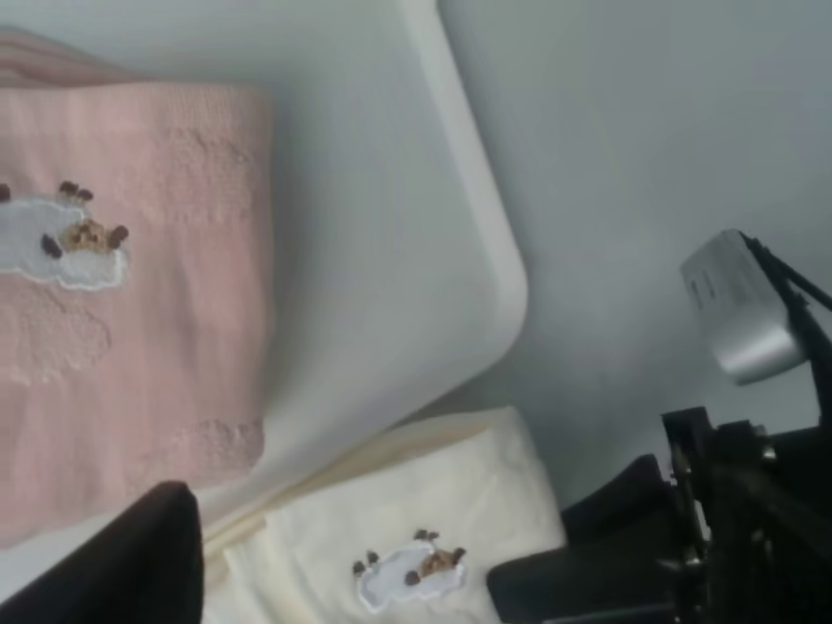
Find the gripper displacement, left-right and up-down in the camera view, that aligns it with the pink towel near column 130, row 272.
left by 8.2 centimetres; up by 0.3 centimetres
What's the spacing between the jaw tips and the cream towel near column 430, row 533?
about 18.7 centimetres
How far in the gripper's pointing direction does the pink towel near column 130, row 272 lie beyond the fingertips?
about 10.2 centimetres
